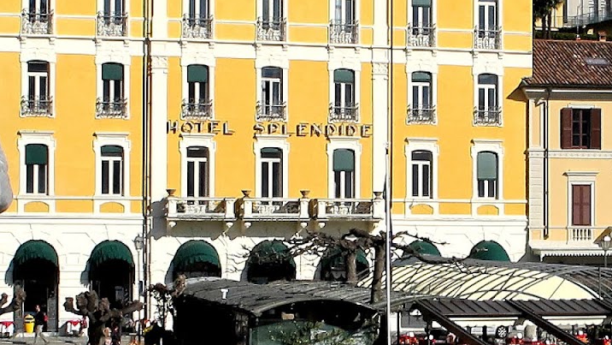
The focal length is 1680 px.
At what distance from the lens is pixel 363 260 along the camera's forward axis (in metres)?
56.8

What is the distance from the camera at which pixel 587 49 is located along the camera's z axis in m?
63.2

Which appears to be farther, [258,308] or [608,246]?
[608,246]

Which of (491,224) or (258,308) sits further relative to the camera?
(491,224)

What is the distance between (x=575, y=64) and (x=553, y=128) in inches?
124

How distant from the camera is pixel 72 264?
2197 inches

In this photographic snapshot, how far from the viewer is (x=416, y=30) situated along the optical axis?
58918mm

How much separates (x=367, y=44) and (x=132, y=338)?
698 inches

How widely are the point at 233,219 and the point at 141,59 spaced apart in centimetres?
620

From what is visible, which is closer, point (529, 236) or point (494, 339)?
point (494, 339)

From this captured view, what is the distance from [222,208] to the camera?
185 ft

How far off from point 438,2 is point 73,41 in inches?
502

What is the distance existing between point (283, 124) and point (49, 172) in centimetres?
807

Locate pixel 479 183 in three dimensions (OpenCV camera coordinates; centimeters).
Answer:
(615, 39, 5913)

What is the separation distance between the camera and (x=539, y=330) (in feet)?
147

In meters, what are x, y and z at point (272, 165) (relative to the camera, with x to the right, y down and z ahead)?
(-1.16, -0.23, 57.75)

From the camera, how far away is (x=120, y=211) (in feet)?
185

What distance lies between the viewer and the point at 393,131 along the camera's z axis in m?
58.5

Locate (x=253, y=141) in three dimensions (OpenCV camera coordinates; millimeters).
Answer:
(-1791, -1050, 57447)

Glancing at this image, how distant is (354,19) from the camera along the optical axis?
2306 inches

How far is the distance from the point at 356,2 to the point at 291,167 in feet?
20.4
